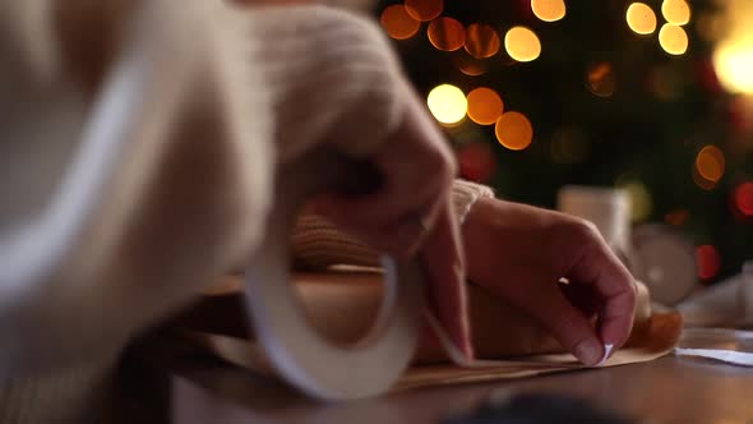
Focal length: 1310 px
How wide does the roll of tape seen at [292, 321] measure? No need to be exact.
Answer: 11 cm
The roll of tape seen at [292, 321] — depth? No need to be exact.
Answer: 60 cm
